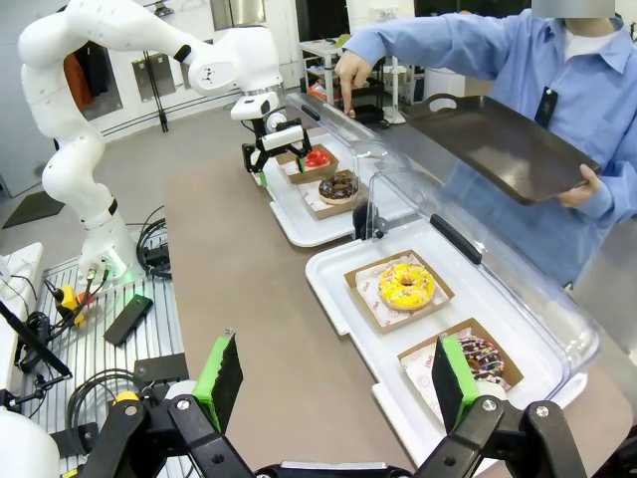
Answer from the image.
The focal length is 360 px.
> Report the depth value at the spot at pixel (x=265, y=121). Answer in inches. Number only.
25.7
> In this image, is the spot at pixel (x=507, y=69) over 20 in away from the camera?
yep
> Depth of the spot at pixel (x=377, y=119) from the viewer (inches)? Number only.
138.6
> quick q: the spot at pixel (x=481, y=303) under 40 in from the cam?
yep
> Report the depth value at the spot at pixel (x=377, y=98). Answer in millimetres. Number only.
3421
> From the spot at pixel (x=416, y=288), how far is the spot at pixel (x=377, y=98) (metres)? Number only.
3.283
